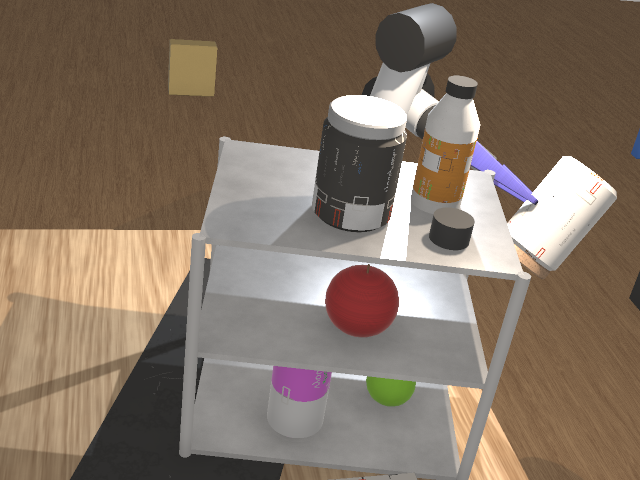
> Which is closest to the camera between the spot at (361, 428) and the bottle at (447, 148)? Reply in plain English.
The bottle at (447, 148) sits closer.
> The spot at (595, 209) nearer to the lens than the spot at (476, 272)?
No
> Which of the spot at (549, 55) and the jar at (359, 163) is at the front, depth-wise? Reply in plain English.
Looks like the jar at (359, 163).
